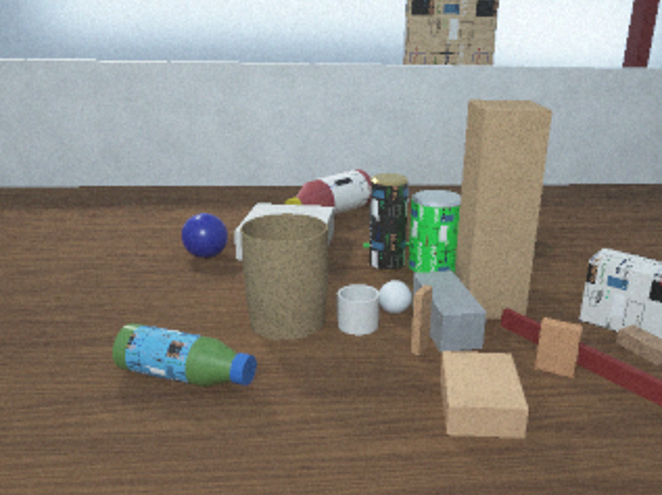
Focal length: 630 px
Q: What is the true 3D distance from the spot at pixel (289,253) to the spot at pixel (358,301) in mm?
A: ~102 millimetres
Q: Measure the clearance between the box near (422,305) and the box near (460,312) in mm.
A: ~8 millimetres
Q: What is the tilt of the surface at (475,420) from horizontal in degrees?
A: ~90 degrees
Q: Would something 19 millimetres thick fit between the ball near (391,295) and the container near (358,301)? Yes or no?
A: no
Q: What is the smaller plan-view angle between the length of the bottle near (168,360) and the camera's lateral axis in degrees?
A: ~21 degrees
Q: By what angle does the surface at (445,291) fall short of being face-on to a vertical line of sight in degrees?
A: ~0 degrees
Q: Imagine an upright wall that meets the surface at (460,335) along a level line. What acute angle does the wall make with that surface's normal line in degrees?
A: ~90 degrees
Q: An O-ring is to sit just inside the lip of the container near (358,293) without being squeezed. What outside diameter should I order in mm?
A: ~43 millimetres
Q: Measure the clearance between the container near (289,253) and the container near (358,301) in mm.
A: ~13 millimetres
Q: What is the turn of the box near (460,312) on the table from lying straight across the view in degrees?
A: ~81 degrees
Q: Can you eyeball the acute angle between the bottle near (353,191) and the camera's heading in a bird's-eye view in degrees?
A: ~45 degrees
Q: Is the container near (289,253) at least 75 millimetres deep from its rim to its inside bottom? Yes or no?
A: yes
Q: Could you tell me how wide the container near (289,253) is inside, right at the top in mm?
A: ~95 millimetres
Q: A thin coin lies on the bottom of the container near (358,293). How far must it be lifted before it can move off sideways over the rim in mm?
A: ~35 millimetres
